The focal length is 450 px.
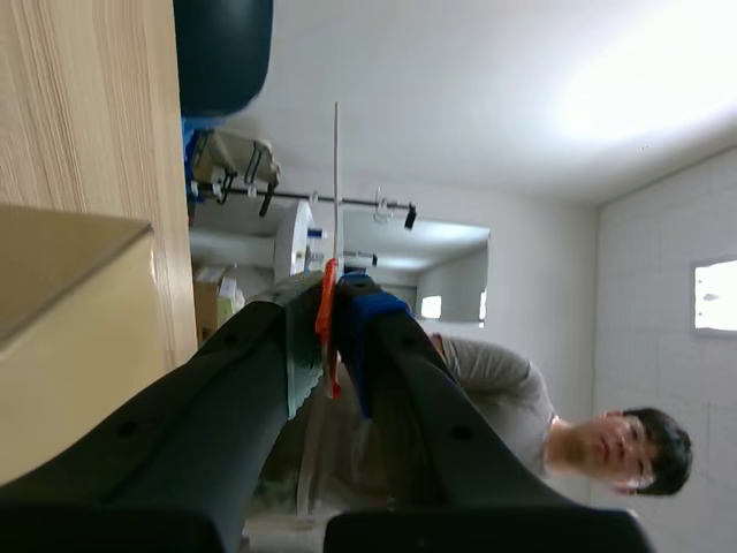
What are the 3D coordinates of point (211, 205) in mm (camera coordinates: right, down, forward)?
(-872, -363, 2391)

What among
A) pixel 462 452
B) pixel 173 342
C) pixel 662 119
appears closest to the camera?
pixel 462 452

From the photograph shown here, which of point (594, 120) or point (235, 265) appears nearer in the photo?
point (594, 120)

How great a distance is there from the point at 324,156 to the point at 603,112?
1269mm

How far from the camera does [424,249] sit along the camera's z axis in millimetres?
2798

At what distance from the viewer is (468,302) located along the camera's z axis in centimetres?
263.2

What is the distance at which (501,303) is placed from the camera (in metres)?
2.517

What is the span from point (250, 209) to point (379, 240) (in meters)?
0.782

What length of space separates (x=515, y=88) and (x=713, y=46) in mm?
560

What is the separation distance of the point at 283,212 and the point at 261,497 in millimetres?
1690

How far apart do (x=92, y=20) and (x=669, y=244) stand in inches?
92.02

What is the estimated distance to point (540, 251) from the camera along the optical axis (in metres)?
2.545

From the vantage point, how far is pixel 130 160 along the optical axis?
1.232ft

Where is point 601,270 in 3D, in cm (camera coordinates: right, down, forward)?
(127.0, -2.0, 251.4)

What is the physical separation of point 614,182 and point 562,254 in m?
0.481

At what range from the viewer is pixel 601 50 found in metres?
1.331

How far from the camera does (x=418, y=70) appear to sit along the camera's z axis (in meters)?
1.526

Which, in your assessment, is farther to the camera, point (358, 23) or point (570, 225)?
point (570, 225)

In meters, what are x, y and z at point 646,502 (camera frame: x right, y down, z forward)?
(1.243, 1.050, 2.037)

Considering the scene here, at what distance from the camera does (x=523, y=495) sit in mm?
56

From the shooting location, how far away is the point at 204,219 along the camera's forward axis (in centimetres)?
239.8

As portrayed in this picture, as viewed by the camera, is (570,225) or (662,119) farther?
(570,225)

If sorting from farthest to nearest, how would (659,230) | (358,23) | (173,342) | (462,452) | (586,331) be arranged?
(586,331), (659,230), (358,23), (173,342), (462,452)
